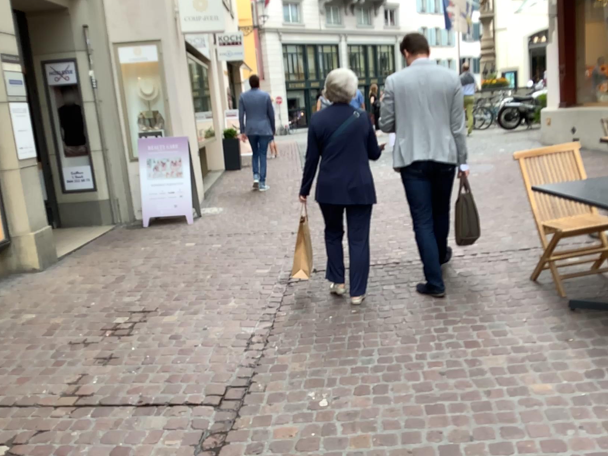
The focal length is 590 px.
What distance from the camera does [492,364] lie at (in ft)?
9.86

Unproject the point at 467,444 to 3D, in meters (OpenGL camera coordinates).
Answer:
(0.66, -0.88, -2.40)

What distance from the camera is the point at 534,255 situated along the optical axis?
4.56 metres

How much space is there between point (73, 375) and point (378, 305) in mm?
1964

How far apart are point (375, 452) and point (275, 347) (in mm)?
1252

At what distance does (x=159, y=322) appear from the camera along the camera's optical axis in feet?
13.5

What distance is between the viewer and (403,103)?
3.84 m

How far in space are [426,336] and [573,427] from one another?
1129 millimetres

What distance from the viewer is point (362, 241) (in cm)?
404

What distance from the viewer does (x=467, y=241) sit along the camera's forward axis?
13.6ft

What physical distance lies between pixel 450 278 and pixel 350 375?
155 centimetres

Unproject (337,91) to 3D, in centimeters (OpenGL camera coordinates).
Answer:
(21, 87, -376)

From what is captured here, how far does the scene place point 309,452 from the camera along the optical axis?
2.50 metres

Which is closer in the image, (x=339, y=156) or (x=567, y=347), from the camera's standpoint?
(x=567, y=347)

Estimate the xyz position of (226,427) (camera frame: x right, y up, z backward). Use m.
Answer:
(-0.37, -0.94, -2.77)

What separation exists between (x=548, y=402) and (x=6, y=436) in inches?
99.2

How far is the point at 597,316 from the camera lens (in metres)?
3.40

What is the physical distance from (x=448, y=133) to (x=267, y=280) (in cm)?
193

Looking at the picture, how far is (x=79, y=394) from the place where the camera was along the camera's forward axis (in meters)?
3.17
